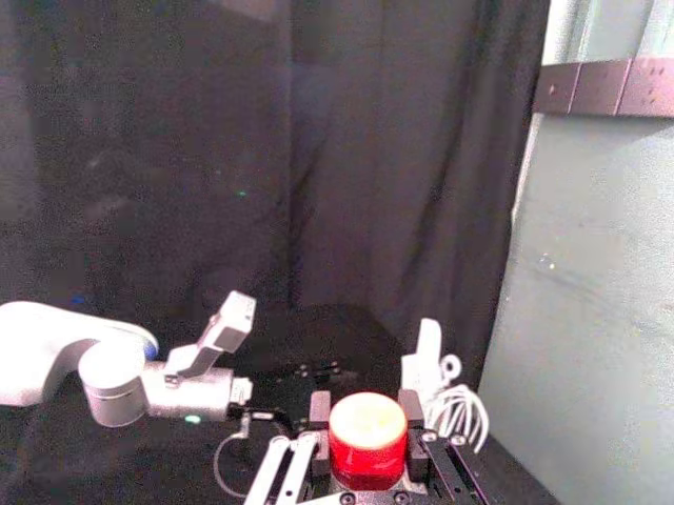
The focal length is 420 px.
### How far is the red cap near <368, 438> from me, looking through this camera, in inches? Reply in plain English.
The depth is 5.6 in.

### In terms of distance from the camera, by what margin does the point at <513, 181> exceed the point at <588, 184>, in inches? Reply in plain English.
Something like 4.7 in.

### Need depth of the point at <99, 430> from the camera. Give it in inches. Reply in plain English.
21.2 in from the camera.

